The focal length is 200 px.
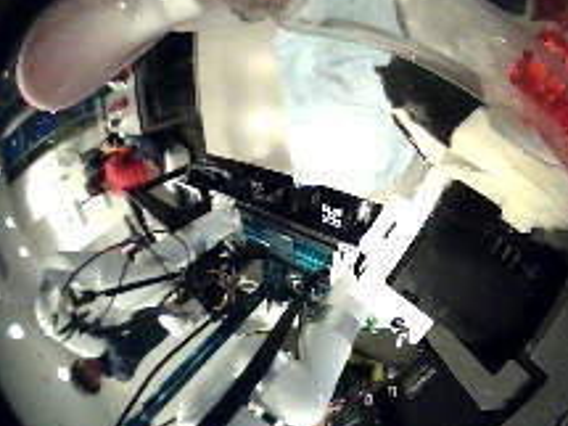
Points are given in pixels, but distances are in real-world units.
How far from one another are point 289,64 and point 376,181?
0.933 feet

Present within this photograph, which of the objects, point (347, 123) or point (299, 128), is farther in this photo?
point (299, 128)

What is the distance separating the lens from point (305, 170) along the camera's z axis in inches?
18.27

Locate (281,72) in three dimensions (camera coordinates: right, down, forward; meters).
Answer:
(-0.019, -0.296, 0.382)

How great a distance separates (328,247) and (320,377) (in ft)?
0.917

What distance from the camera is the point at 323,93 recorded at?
1.097 feet

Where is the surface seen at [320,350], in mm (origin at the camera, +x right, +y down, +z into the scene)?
(50, 222, 277)

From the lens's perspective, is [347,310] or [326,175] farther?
[326,175]

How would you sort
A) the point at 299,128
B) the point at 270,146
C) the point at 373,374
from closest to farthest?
the point at 299,128
the point at 270,146
the point at 373,374

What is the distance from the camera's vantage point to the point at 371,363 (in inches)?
81.86

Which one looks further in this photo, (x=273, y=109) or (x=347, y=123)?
(x=273, y=109)

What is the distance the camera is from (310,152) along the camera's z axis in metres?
0.432

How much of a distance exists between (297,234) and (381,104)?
0.349m

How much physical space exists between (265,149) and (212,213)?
0.869 ft

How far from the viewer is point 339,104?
33.6cm

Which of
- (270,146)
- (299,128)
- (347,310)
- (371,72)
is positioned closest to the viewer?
(371,72)

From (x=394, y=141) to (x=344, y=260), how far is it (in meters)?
0.275

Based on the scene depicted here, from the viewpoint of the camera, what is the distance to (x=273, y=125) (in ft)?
1.551

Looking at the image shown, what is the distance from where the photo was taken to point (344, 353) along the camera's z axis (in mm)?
280

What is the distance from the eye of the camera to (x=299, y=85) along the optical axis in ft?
1.154

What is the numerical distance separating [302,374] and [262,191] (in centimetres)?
46.3

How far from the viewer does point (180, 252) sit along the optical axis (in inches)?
20.49

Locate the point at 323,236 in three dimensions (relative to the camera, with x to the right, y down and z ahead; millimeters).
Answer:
(90, 55, 454)
